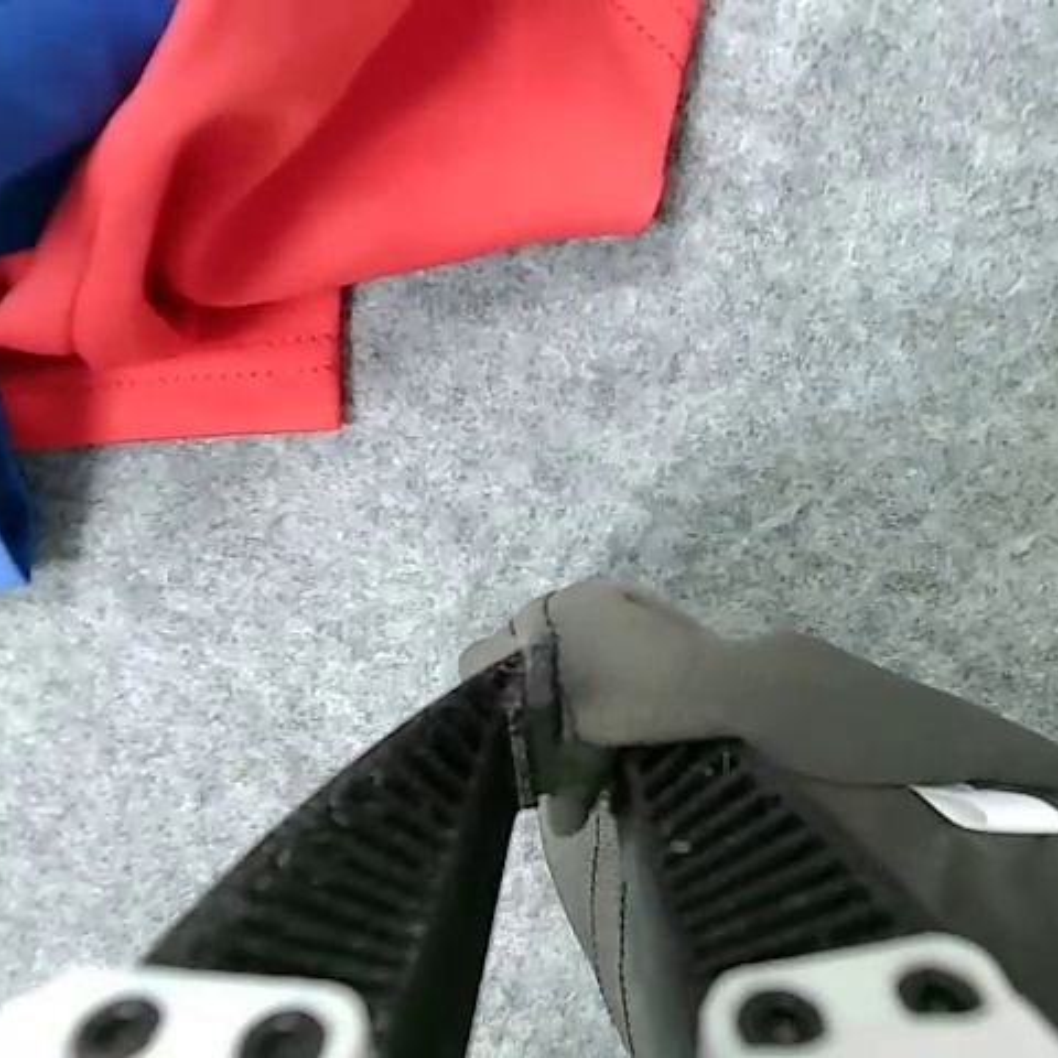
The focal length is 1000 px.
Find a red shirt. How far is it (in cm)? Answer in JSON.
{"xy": [305, 148], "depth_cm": 15.5}
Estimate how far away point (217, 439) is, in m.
0.195
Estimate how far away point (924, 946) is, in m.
0.079
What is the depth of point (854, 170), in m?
0.183
